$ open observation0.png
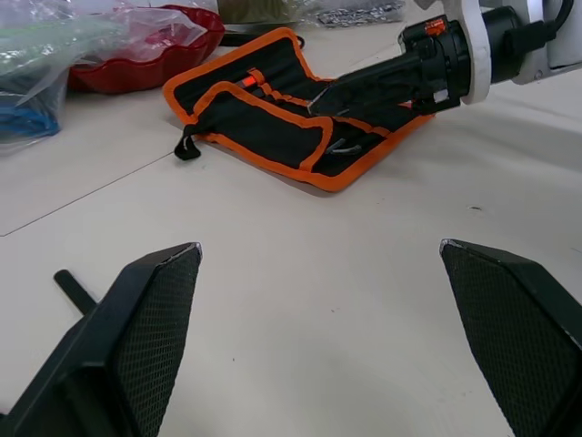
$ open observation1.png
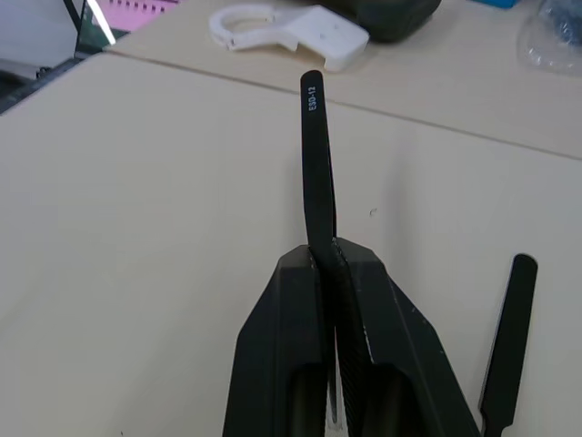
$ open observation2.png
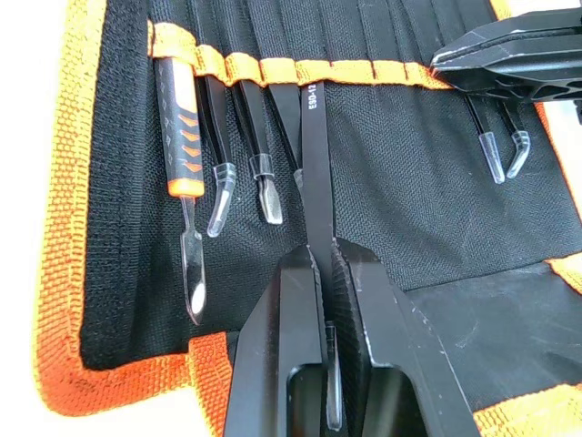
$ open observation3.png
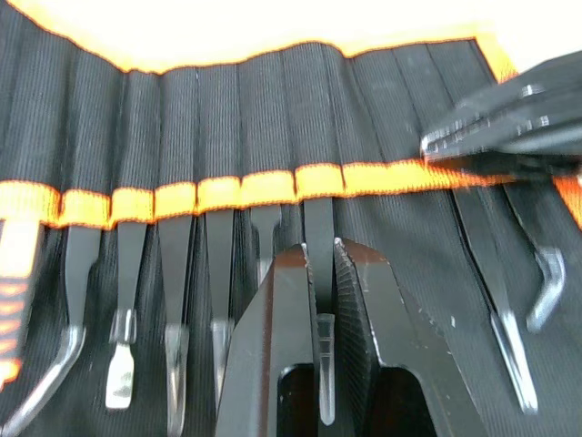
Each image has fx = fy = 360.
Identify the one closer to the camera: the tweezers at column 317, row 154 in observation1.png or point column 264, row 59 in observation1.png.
tweezers at column 317, row 154 in observation1.png

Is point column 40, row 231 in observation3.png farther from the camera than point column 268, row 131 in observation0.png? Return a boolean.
false

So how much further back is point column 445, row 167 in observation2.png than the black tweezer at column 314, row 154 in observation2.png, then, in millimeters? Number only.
39

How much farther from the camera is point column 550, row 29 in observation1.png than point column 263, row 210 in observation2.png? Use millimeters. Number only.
155

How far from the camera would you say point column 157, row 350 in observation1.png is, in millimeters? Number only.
119

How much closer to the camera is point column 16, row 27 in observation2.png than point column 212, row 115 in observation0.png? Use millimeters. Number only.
228

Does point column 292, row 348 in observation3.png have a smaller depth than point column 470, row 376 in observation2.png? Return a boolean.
true

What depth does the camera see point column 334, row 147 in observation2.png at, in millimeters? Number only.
127

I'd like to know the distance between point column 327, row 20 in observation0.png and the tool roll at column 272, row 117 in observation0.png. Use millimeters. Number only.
327

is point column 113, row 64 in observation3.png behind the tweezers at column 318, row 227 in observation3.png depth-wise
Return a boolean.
true

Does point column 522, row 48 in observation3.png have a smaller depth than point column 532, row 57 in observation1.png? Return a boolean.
true

